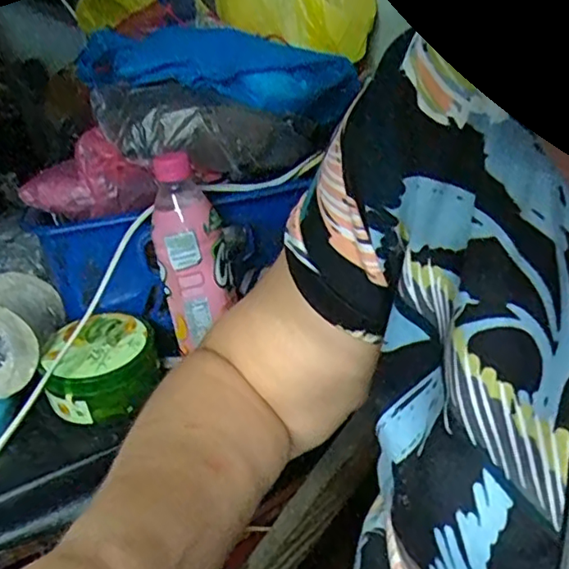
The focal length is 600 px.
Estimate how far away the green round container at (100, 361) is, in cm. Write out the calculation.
Edges: (40, 368), (161, 368)
Actual size ≈ 11.4 cm
Apparent size = 161 - 40 = 121 px
Depth = focal length × actual size / apparent size = 600 × 11.4 / 121 = 56.5 cm
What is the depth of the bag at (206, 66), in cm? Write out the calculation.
Edges: (85, 44), (360, 86)
Actual size ≈ 28.4 cm
Apparent size = √((360 - 85)² + (86 - 44)²) = 278 px
Depth = focal length × actual size / apparent size = 600 × 28.4 / 278 = 61.3 cm
